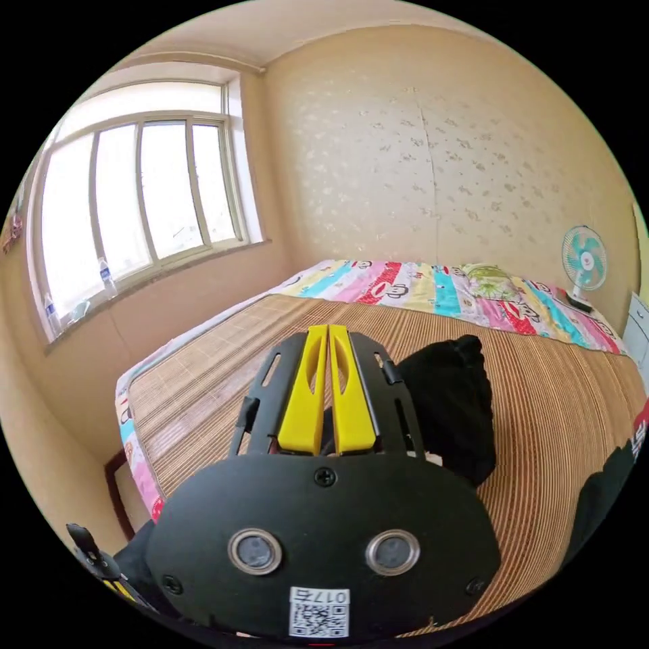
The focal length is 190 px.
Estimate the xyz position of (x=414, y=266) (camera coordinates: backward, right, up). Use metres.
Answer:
(-1.195, 0.637, 0.454)

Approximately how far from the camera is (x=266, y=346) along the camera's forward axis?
2.044 feet

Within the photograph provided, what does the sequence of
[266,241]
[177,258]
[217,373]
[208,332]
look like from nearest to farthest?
1. [217,373]
2. [208,332]
3. [177,258]
4. [266,241]

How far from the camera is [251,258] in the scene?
1466 millimetres

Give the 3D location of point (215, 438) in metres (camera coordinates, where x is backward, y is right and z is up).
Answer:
(-0.333, -0.236, -0.232)

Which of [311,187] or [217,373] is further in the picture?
[311,187]

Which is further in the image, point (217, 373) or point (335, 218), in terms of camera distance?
point (335, 218)

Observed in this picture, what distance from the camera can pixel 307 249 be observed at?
1.688 meters

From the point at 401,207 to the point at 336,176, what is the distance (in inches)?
22.87

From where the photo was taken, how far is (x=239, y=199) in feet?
4.578

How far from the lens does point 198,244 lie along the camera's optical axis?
1255 millimetres

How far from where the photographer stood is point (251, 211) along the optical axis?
1.436 metres

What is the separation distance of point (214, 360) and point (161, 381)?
0.728 feet

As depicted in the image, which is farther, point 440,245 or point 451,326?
point 440,245

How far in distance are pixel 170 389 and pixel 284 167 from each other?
1908mm

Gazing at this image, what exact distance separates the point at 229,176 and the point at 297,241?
93.7 centimetres

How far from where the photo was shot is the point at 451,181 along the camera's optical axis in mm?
848

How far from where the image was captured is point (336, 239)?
1.506 meters

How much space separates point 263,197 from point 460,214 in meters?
1.616

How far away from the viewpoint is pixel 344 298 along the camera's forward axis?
0.876 m

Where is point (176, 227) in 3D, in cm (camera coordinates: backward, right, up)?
(-105.5, -113.2, 79.5)

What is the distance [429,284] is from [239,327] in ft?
3.205

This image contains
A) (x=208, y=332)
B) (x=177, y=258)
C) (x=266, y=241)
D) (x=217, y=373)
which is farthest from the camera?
(x=266, y=241)
